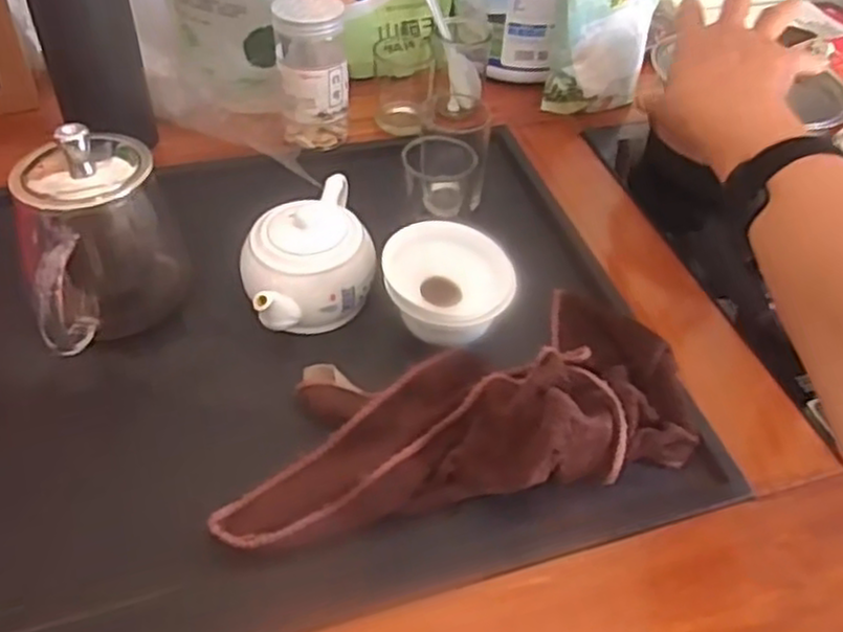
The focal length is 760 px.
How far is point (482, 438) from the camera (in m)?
0.411
